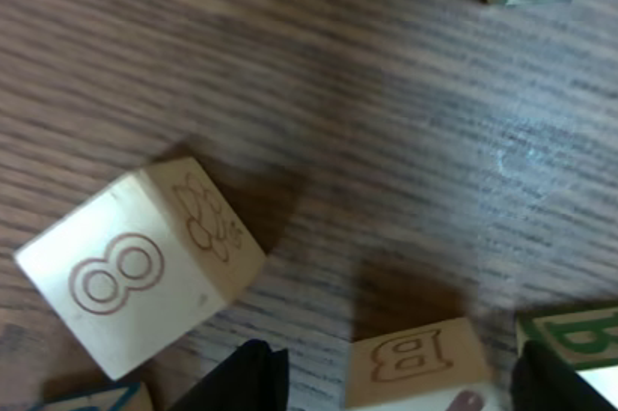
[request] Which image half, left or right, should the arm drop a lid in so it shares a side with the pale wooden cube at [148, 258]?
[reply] Left
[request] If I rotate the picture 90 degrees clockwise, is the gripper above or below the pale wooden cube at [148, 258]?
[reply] Below
